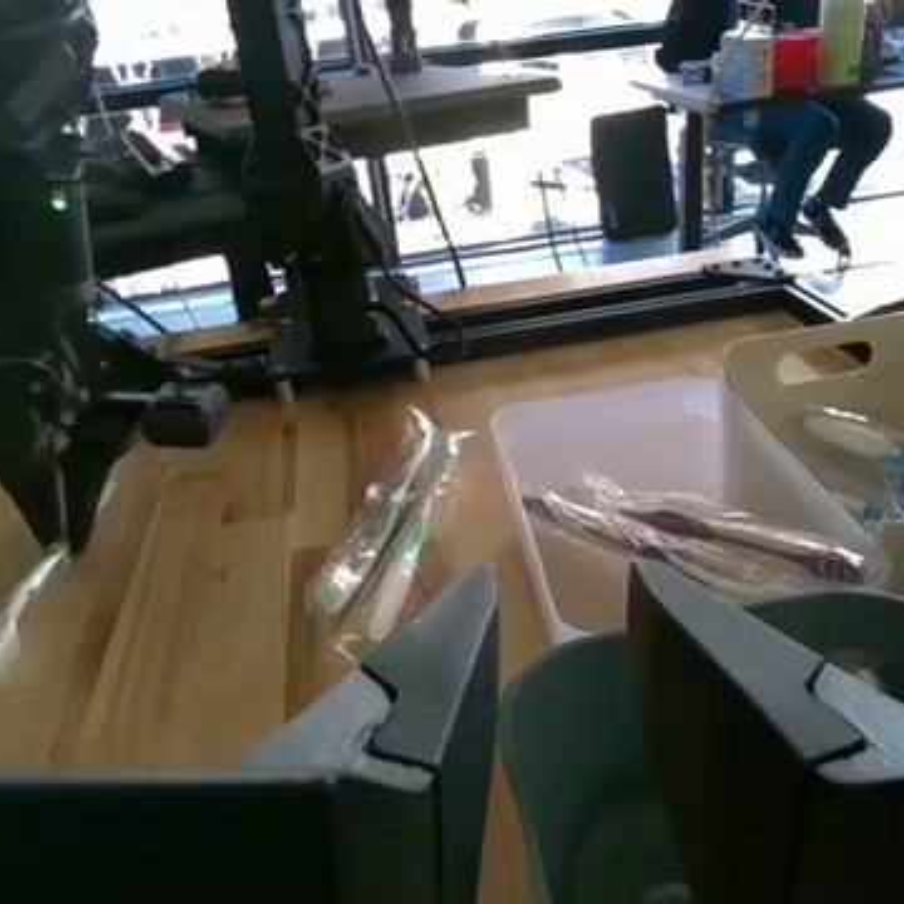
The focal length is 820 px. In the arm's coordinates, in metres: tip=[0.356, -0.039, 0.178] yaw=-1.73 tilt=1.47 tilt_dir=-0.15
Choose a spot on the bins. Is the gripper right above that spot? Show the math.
Bins: at (686, 513)
Spot straight below the gripper: below the image
Gap right in the image ≈ 0.062 m
Gap up in the image ≈ 0.243 m
Image right, in the arm's axes = (cos(yaw), sin(yaw)) = (cos(-1.73), sin(-1.73)) = (-0.159, -0.987)
Image up, in the arm's axes = (-sin(yaw), cos(yaw)) = (0.987, -0.159)
Move = gap right * image right + gap up * image up = 0.062 * (-0.159, -0.987) + 0.243 * (0.987, -0.159) = (0.230, -0.100) m
New position = tip + move = (0.356, -0.039) + (0.230, -0.100) = (0.586, -0.139) m
Length of the move = sqrt(0.230^2 + (-0.100)^2) = 0.251 m
Lined up (within 0.02 m)? 0.251 >= 0.02, so no
